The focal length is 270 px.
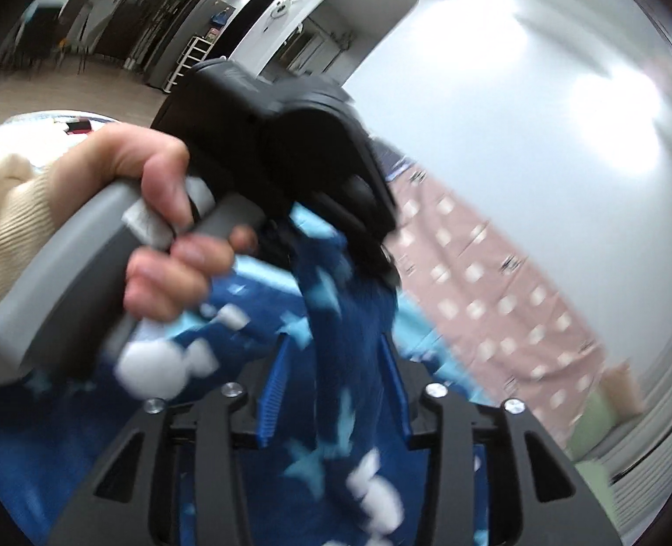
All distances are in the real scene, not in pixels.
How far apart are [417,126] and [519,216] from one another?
71.6 centimetres

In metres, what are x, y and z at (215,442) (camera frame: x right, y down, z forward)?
(-0.030, 0.042, 0.052)

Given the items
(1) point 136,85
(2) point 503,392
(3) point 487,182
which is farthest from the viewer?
(1) point 136,85

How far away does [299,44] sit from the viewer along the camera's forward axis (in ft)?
9.047

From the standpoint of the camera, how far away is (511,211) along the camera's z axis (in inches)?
41.33

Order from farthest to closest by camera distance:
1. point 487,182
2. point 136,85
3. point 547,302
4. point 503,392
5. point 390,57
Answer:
point 136,85
point 390,57
point 487,182
point 547,302
point 503,392

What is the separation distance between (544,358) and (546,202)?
0.713 m

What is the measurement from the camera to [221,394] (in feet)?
0.234

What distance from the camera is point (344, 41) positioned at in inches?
107.50

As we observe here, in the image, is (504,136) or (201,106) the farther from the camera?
(504,136)

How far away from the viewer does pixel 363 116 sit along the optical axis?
4.684ft

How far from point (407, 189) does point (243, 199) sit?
1.177 m

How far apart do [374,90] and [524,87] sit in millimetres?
926

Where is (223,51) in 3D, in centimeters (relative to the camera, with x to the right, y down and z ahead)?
(-147.8, -291.7, 241.1)

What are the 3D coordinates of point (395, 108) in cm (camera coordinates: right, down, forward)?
(34.9, -94.9, 132.6)

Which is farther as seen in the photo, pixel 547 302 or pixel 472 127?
pixel 472 127

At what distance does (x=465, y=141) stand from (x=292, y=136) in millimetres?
1393

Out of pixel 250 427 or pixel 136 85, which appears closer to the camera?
pixel 250 427

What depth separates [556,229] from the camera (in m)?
0.936

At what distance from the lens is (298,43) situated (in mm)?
2716

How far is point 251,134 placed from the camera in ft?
0.275

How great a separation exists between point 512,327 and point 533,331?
113 millimetres

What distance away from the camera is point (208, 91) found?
0.071m
